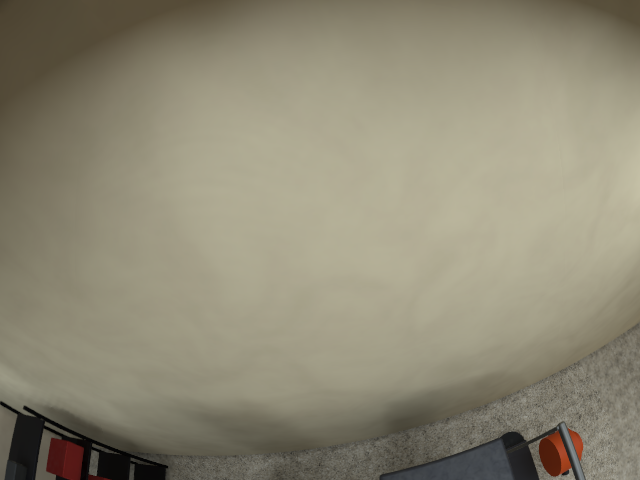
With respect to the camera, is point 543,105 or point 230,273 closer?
point 543,105

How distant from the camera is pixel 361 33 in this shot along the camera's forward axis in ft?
1.318

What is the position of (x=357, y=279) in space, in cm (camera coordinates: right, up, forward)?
(9.5, -10.0, 78.0)

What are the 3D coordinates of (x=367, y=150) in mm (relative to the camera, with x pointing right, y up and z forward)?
(86, 161, 543)

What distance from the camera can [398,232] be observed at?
68.9cm

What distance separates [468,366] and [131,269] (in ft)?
4.997

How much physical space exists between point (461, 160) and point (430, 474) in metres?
1.297

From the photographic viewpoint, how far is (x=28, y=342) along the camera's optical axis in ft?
2.835

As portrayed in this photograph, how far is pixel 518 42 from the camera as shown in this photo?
1.342 ft

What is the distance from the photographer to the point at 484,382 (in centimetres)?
167.6

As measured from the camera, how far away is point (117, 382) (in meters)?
1.106

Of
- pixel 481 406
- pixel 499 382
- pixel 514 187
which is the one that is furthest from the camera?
pixel 481 406

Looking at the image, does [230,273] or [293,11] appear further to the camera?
[230,273]

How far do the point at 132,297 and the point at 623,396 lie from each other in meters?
3.786

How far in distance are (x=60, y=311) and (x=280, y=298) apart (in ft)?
2.430

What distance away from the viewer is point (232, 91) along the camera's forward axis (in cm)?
44.1

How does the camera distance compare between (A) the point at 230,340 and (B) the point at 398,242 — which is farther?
(A) the point at 230,340

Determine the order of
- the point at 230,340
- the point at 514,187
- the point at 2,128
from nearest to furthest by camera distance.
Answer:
the point at 2,128
the point at 514,187
the point at 230,340

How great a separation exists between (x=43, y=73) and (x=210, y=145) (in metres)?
0.358

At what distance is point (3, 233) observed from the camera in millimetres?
522

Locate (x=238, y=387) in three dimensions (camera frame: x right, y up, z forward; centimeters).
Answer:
(-33.9, -61.4, 117.3)

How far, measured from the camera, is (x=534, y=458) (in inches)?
67.26

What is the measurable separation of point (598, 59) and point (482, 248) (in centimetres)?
58.3
